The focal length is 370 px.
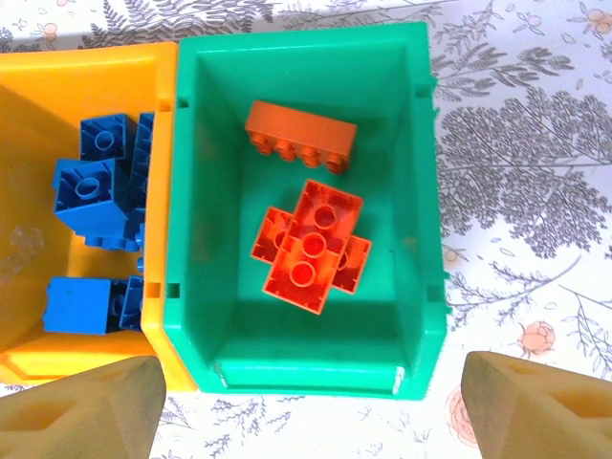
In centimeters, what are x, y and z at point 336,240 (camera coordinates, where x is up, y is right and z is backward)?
(-0.6, 1.4, -19.5)

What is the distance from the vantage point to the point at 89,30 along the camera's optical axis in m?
0.285

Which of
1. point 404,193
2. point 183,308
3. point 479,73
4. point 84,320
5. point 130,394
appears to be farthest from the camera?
point 479,73

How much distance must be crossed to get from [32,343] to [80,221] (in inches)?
3.11

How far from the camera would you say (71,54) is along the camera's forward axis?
191 mm

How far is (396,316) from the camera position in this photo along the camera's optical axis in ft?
0.731

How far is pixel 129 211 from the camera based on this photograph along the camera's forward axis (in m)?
0.217

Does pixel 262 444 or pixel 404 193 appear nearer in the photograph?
pixel 404 193

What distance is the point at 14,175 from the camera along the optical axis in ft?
0.704

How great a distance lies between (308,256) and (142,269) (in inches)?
4.00

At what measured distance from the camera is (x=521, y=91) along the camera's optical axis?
0.238 metres

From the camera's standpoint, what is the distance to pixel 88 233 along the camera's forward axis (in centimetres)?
21.7

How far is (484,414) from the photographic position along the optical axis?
0.274ft

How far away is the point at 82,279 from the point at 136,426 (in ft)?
0.549

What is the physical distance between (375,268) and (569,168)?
0.135 meters

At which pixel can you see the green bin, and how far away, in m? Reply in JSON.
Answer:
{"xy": [424, 191], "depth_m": 0.159}

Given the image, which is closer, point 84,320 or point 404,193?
point 404,193

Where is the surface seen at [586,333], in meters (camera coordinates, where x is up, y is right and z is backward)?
(-0.060, 0.161, -0.214)
